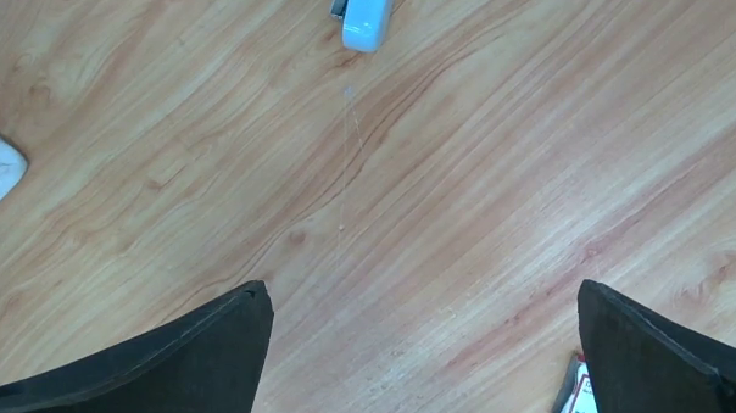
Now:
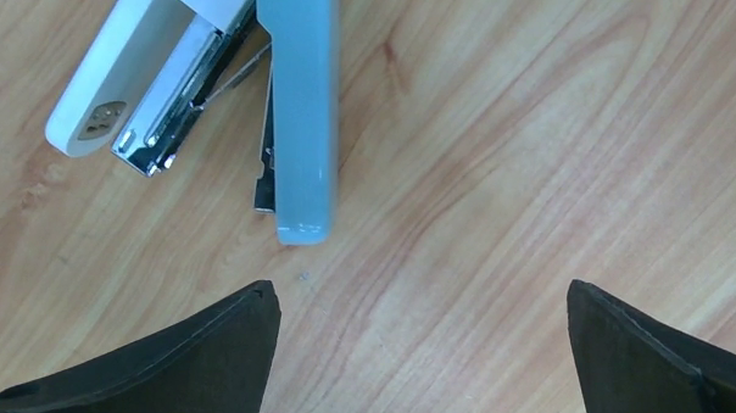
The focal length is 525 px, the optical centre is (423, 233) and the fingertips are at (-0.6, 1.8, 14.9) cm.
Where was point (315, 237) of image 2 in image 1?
[371, 42]
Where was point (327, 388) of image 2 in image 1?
[342, 186]
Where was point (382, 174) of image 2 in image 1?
[421, 23]
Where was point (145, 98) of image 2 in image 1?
out of view
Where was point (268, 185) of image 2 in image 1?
out of view
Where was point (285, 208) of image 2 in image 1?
[353, 10]
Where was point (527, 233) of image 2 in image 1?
[515, 89]
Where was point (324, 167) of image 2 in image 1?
[382, 4]
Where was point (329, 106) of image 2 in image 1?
out of view
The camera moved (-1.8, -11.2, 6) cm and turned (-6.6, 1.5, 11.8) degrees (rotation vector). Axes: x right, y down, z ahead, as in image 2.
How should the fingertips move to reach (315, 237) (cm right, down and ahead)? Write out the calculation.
Match in image 1: (371, 42)
Lens distortion: small
Without the rotation = (371, 42) rotated by (6.6, -1.5, -11.8) degrees = (308, -13)
Disparity in y = -13 - 237 = -250 px
Pixels from centre = -13 - 233 = -246 px
Depth = (focal length * move down - pixels from centre * move ahead) / disparity = (525 * (-11.2) - (-246) * 6) / (-250) = (-5880 - (-1476)) / (-250) = -4404 / (-250) = 17.6 cm
Right of the camera = (x - centre x) * depth / focal length = (315 - 423) * 17.6 / 525 = -3.6 cm
Down from the camera = (y - centre y) * depth / focal length = (237 - 233) * 17.6 / 525 = 0.1 cm
From the fingertips = (right, down, depth) - fingertips = (-3.6, 0.1, 17.6) - (-0.6, 1.8, 14.9) = (-3.0, -1.7, 2.7) cm
Would closing now pinch that exact spot? no
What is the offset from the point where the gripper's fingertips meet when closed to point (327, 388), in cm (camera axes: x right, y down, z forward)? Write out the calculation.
Match in image 1: (342, 186)
Lens distortion: small
Without the rotation = (342, 186) rotated by (6.6, -1.5, -11.8) degrees = (312, 144)
Disparity in y = 144 - 388 = -244 px
Pixels from centre = 144 - 233 = -89 px
Depth = (focal length * move down - pixels from centre * move ahead) / disparity = (525 * (-11.2) - (-89) * 6) / (-244) = (-5880 - (-534)) / (-244) = -5346 / (-244) = 21.9 cm
Right of the camera = (x - centre x) * depth / focal length = (327 - 423) * 21.9 / 525 = -4.0 cm
Down from the camera = (y - centre y) * depth / focal length = (388 - 233) * 21.9 / 525 = 6.5 cm
From the fingertips = (right, down, depth) - fingertips = (-4.0, 6.5, 21.9) - (-0.6, 1.8, 14.9) = (-3.4, 4.7, 7.0) cm
Would closing now pinch that exact spot? no
